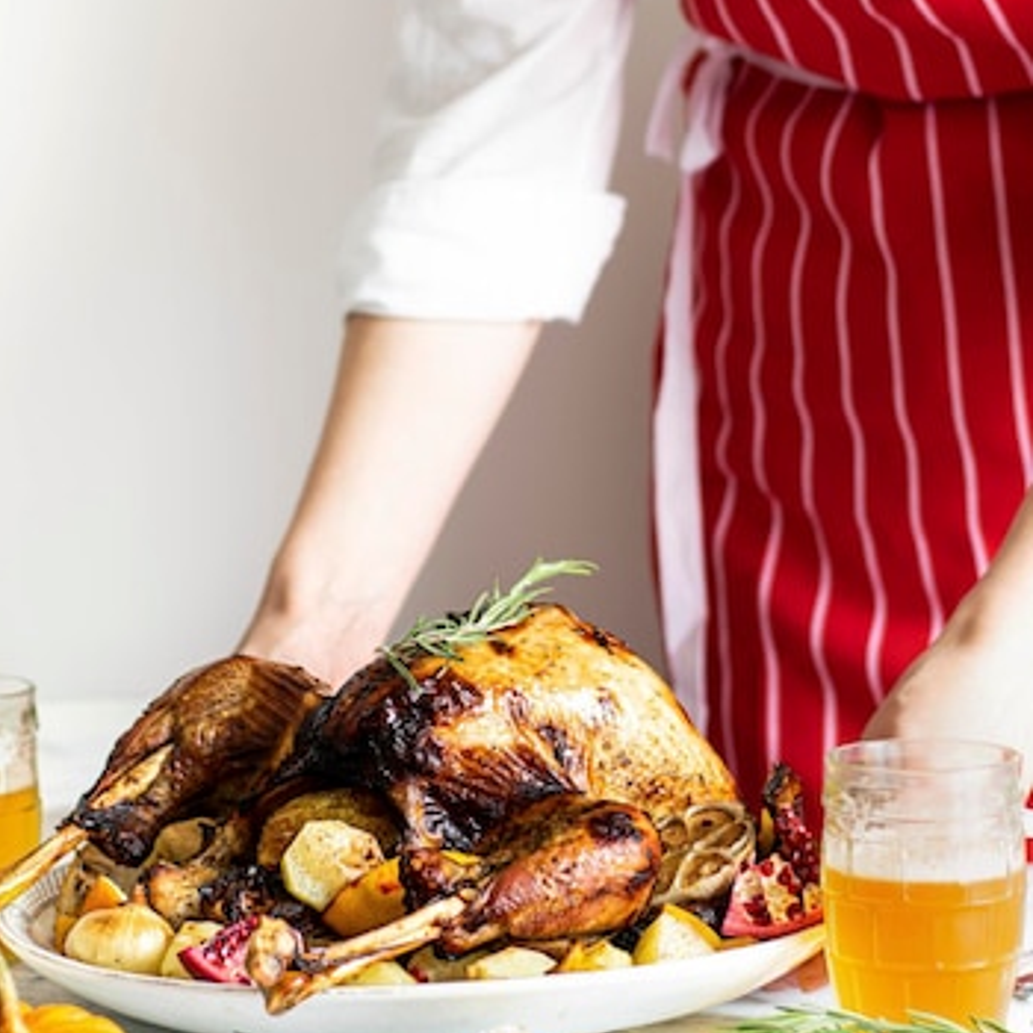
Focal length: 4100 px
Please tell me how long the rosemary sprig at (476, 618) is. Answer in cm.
approximately 10.1 cm
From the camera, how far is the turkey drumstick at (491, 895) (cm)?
approximately 170.2 cm
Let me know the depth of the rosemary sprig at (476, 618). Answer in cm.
approximately 187.0 cm
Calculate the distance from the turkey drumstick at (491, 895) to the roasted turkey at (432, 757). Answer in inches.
approximately 3.3 in
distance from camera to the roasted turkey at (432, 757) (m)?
approximately 1.766 m
